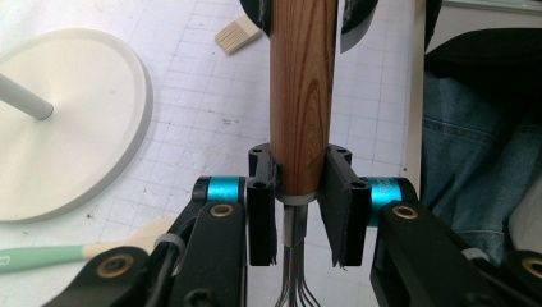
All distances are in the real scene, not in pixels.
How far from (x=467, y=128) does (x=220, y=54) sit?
281 mm

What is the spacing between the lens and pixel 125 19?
31.8 centimetres

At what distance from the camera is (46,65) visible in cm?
28.9

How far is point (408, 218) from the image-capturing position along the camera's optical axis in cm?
6.8

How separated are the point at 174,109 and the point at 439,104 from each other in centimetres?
28.8

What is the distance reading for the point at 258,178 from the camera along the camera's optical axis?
0.276 ft

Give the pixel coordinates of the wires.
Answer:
[294,288]

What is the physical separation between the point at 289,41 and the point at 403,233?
6.1 centimetres

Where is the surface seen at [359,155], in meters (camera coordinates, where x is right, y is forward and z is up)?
(0.076, 0.239, -0.002)

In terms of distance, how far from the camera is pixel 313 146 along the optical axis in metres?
0.10

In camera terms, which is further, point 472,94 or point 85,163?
point 472,94

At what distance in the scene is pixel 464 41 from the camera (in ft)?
1.01

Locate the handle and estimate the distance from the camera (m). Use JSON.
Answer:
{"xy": [301, 96], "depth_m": 0.089}

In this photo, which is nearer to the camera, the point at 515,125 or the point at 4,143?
the point at 4,143

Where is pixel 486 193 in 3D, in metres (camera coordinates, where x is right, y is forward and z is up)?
(0.219, 0.280, -0.041)

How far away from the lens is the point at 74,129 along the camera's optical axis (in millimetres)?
259

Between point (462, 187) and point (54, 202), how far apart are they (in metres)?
0.41

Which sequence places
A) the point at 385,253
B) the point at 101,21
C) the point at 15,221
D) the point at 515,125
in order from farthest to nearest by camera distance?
1. the point at 101,21
2. the point at 515,125
3. the point at 15,221
4. the point at 385,253

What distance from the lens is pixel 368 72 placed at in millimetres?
267
